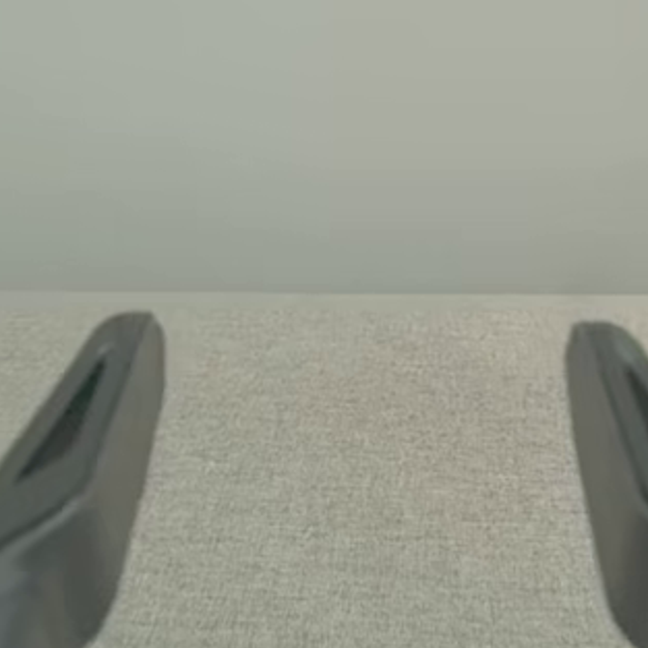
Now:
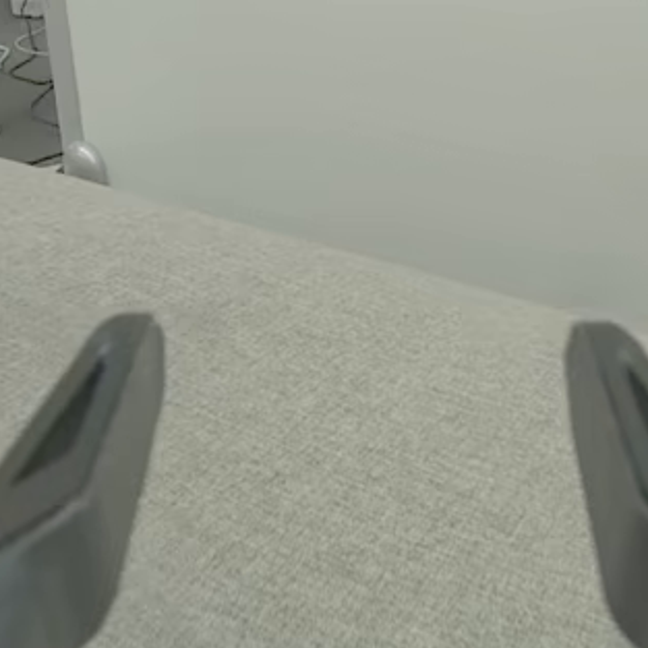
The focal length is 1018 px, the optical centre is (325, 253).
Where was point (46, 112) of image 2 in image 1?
out of view
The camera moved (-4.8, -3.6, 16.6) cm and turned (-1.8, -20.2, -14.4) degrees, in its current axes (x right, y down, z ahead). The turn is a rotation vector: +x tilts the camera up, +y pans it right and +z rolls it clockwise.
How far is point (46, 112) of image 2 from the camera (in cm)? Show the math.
Same point in image 1: out of view, so can't triangulate
Estimated depth: about 161.0 cm
